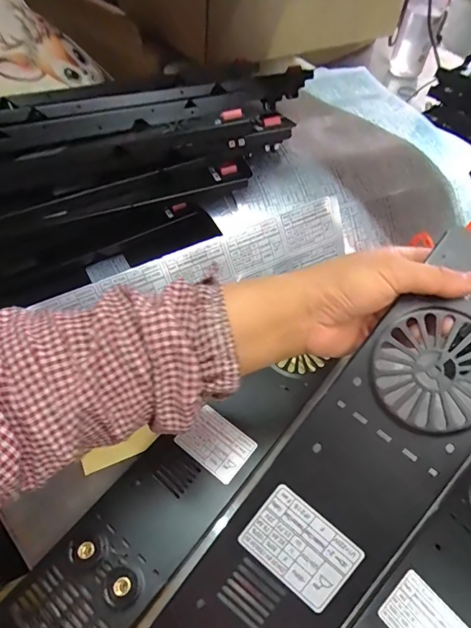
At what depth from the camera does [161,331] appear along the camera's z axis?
9.55 inches

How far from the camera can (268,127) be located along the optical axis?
0.466m

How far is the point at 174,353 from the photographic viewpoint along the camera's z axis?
0.246 m

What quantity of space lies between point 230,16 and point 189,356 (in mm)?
582

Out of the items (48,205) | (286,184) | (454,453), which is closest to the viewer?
(454,453)

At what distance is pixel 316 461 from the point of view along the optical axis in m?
0.262

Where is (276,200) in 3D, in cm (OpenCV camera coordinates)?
(5.3, -14.2, 52.5)

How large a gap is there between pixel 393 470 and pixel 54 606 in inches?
11.58

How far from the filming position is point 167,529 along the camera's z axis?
0.349 m

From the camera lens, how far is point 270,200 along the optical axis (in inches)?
20.59

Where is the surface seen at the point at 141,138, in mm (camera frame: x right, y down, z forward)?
(-99, -184, 450)

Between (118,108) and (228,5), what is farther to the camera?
(228,5)

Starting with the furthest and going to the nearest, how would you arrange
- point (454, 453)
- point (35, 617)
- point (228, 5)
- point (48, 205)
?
point (228, 5) > point (48, 205) > point (35, 617) > point (454, 453)

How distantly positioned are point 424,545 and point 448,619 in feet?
0.189

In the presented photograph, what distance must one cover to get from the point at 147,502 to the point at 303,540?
16.9 centimetres

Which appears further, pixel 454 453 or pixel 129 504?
pixel 129 504

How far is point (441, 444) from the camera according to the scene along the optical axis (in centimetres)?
24.7

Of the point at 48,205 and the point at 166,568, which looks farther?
the point at 48,205

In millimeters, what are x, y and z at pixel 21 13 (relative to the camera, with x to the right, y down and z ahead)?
(-296, -412, 611)

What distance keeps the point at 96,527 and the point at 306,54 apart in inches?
31.69

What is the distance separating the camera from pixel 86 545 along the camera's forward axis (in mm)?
334

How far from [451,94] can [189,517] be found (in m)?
0.713

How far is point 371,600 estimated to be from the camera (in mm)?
317
